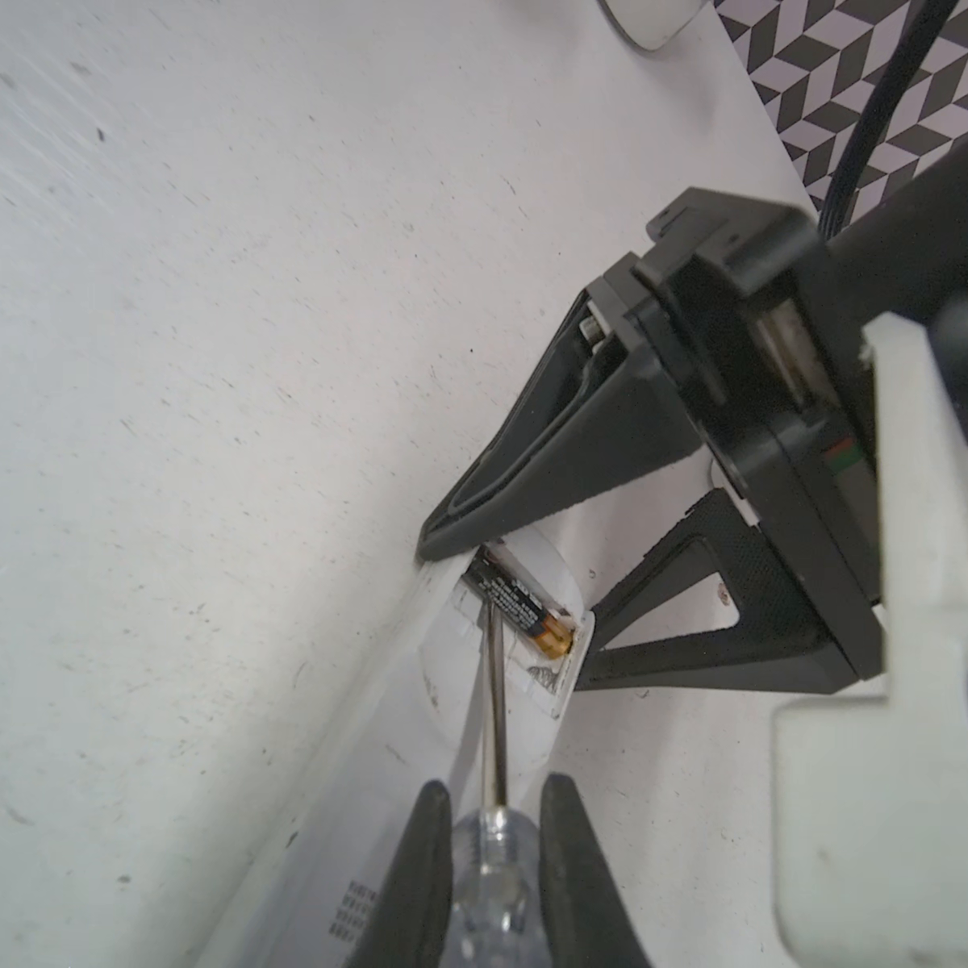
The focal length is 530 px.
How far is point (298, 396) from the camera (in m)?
0.139
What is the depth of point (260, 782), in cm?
12.0
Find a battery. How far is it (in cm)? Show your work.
Location: (523, 610)
Edge pixels: (473, 559), (566, 653)
Span in pixels = √((566 - 473)² + (653 - 559)²) = 132 px
Real span ≈ 3.9 cm
Distance = focal length · real span / span in pixels = 530 · 3.9 / 132 = 15.7 cm
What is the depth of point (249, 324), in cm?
13.4
